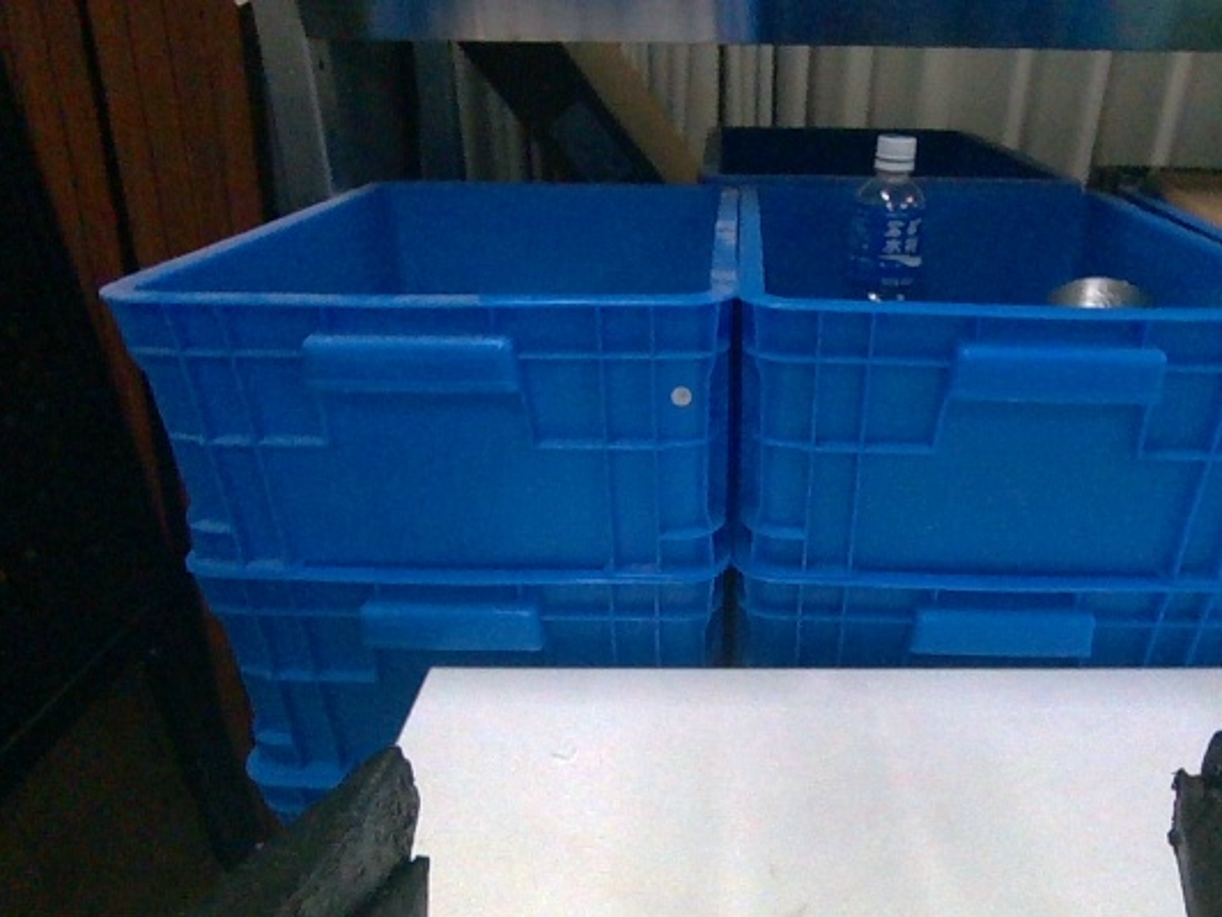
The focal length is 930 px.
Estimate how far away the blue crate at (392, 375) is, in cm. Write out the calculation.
Real size ≈ 29.2 cm
Edges: (147, 373), (726, 379)
Apparent size = √((726 - 147)² + (379 - 373)²) = 579 px
Distance from the camera = focal length × real size / apparent size = 930 × 29.2 / 579 = 46.9 cm
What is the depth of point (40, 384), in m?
0.798
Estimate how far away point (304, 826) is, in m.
0.084
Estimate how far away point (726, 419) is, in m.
0.505
